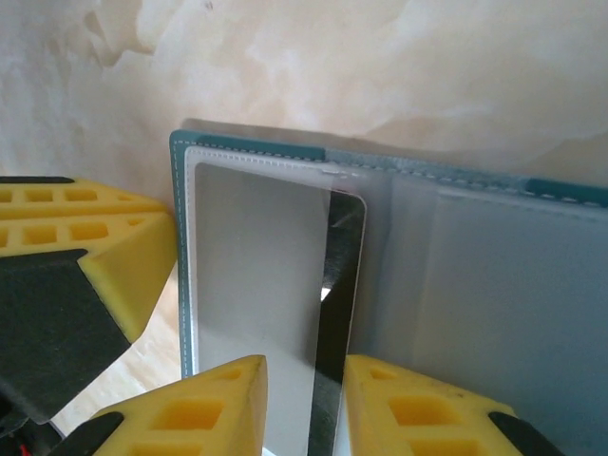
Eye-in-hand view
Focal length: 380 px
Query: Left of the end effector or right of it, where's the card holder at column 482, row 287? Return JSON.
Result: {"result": "right"}
